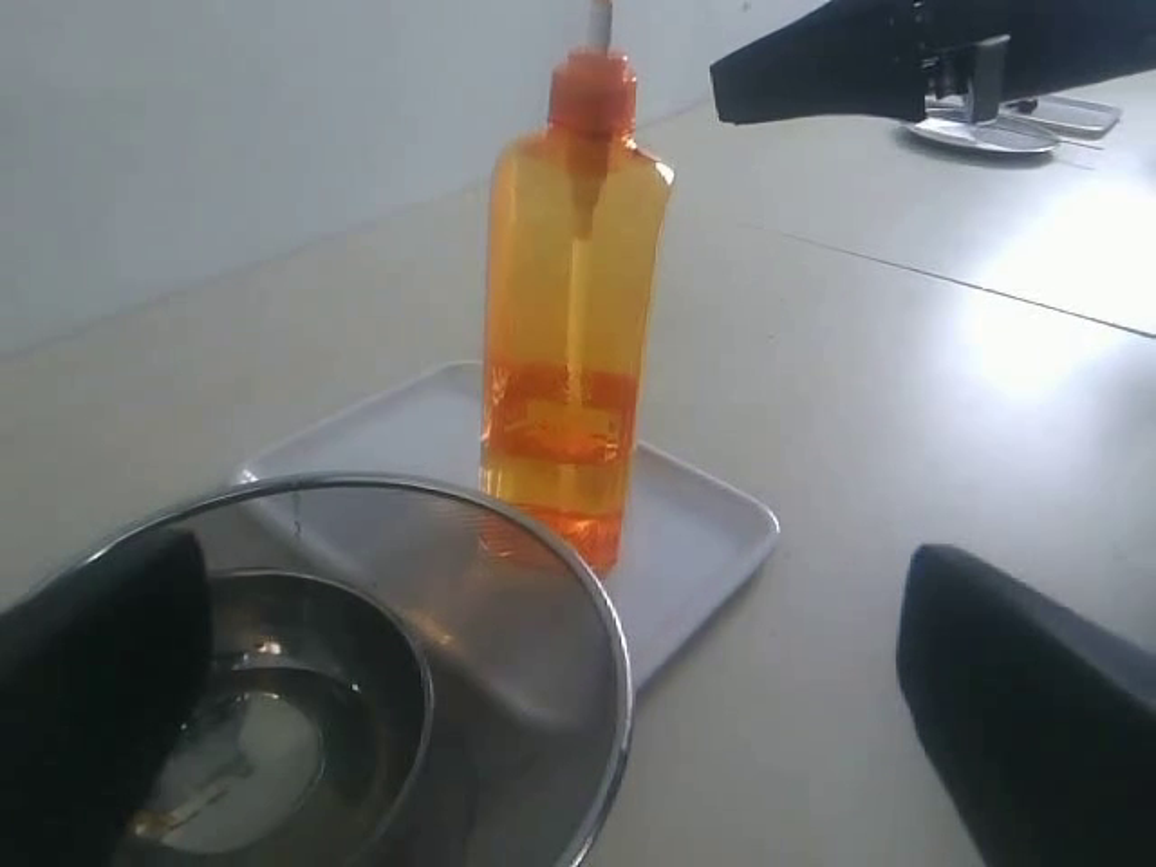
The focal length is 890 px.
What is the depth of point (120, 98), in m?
0.604
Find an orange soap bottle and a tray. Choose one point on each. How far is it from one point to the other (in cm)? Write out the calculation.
Orange soap bottle: pixel (580, 197), depth ≈ 35.2 cm
Tray: pixel (696, 537), depth ≈ 47.1 cm
Offset in the image plane ≈ 16.6 cm
Depth offset = 47.1 - 35.2 = 11.9 cm
Distance = √(offset in the image plane² + depth offset²) = √(16.6² + 11.9²) = 20.4 cm
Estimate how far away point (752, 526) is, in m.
0.479
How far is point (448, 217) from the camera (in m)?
0.854
